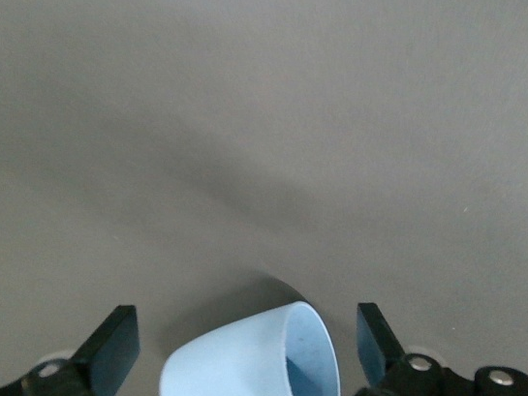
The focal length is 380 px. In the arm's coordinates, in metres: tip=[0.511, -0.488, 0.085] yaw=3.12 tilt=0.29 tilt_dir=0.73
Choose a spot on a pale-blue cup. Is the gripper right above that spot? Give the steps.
Pale-blue cup: pixel (250, 365)
Going straight down, the gripper lands at: (285, 242)
Offset right in the image ≈ -0.004 m
Offset up in the image ≈ -0.034 m
Image right, in the arm's axes = (cos(yaw), sin(yaw)) = (cos(3.12), sin(3.12)) = (-1.000, 0.022)
Image up, in the arm's axes = (-sin(yaw), cos(yaw)) = (-0.022, -1.000)
Move = offset right × image right + offset up × image up = -0.004 × (-1.000, 0.022) + (-0.034) × (-0.022, -1.000) = (0.005, 0.034) m
Target = tip + move = (0.511, -0.488) + (0.005, 0.034) = (0.516, -0.454) m
Distance to move = √(0.005² + 0.034²) = 0.034 m
Lined up (within 0.02 m)? 0.034 ≥ 0.02, so no
